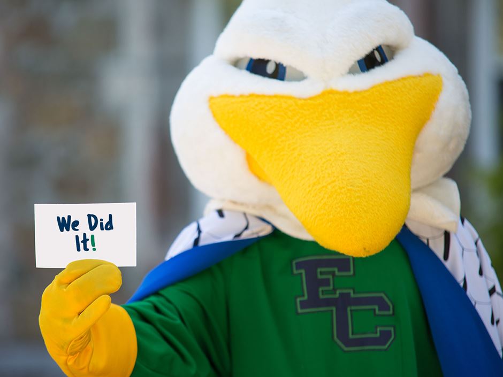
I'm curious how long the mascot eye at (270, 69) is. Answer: 12cm
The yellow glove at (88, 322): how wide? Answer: 13cm
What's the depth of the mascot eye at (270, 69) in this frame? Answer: 165cm
